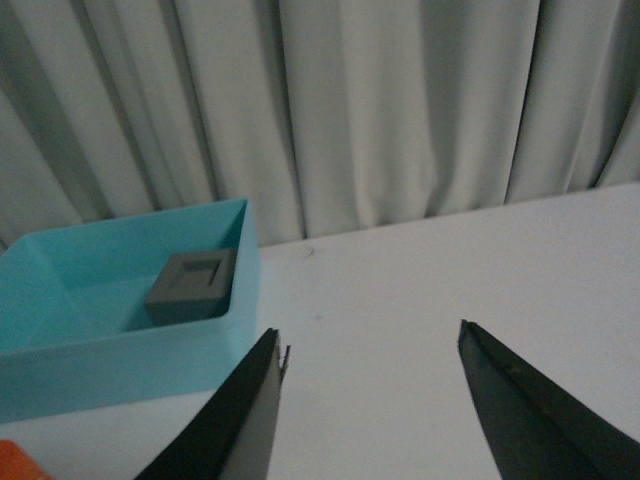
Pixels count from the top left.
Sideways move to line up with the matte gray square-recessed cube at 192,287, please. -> The off-center distance of the matte gray square-recessed cube at 192,287 from the gripper centerline is 14.9 centimeters to the left.
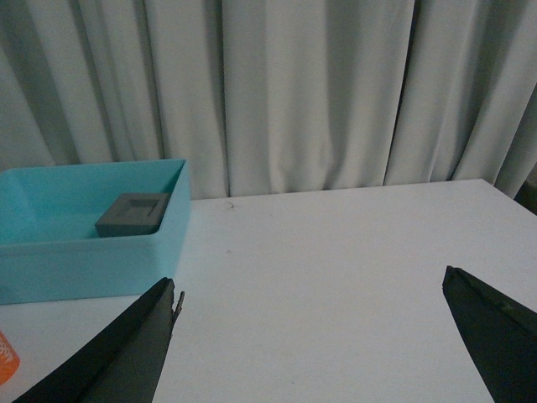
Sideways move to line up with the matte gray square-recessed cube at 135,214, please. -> The off-center distance of the matte gray square-recessed cube at 135,214 from the gripper centerline is 20.5 centimeters to the left.
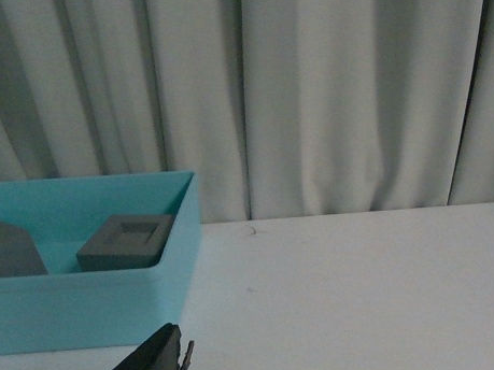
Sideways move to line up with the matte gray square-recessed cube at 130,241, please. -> The off-center distance of the matte gray square-recessed cube at 130,241 from the gripper centerline is 20.5 centimeters to the left.
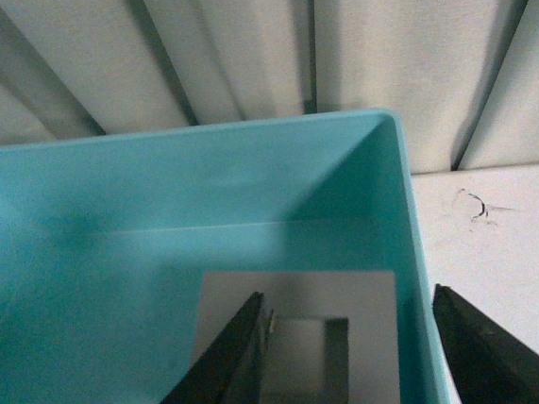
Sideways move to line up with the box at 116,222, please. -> The off-center distance of the box at 116,222 from the gripper centerline is 16.9 centimeters to the left.
